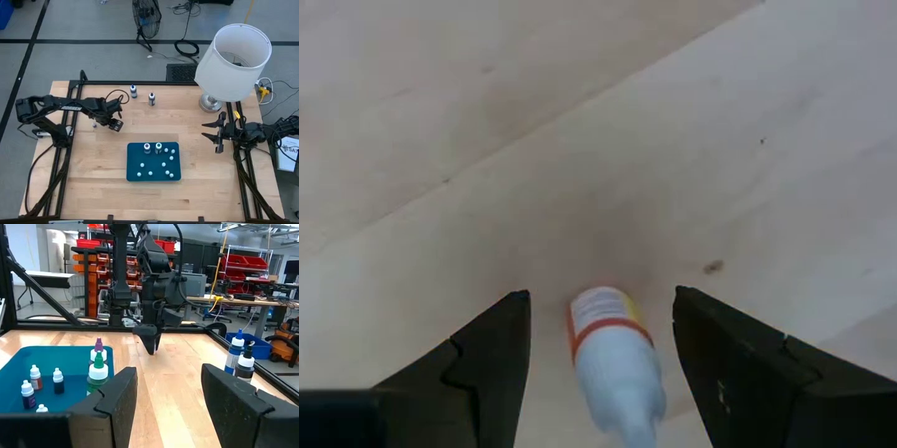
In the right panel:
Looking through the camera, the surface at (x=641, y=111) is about 4.0 in away.
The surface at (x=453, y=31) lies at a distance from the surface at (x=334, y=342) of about 3.4 in.
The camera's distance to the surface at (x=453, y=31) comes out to 3.6 in.
